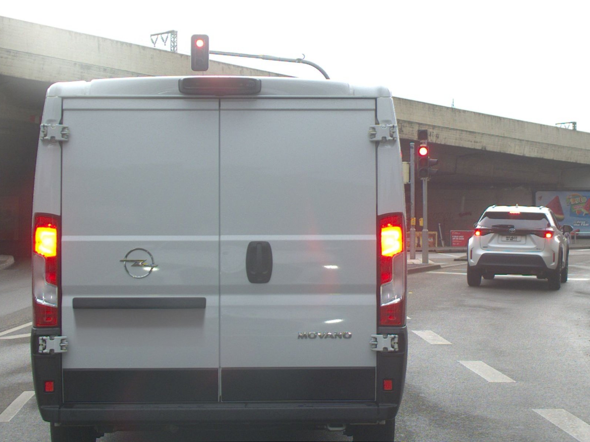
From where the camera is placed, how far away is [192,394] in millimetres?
6629

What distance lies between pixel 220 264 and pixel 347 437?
45.1 inches

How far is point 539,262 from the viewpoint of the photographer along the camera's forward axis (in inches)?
918

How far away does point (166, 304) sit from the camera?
21.9ft

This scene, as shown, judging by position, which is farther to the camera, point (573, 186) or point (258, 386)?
point (573, 186)

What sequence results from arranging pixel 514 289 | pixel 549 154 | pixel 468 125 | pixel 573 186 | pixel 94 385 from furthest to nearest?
pixel 573 186 → pixel 549 154 → pixel 468 125 → pixel 514 289 → pixel 94 385

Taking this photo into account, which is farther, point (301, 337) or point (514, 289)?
point (514, 289)

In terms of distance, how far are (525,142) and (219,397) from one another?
57391 millimetres

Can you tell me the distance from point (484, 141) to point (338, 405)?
177 ft

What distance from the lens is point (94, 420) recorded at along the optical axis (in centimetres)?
662

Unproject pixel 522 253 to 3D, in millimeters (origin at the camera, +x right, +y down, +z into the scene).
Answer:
(4214, 606, 23425)

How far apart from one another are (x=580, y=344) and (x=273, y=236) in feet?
27.8

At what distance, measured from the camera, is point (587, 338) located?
585 inches

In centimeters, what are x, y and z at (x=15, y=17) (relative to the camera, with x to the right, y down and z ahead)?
(-839, -609, 3790)

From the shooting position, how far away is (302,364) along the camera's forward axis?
6698mm

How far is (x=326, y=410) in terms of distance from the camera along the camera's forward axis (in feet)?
21.9

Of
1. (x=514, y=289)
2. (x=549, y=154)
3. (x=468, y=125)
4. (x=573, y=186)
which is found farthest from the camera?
(x=573, y=186)

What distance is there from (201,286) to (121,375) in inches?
24.8

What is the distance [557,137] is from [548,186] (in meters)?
7.27

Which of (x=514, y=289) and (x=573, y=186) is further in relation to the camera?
(x=573, y=186)

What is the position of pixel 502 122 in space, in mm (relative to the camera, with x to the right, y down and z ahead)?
(9992, -4720, 60782)

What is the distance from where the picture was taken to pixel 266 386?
21.9ft

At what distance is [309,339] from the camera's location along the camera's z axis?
22.1 ft
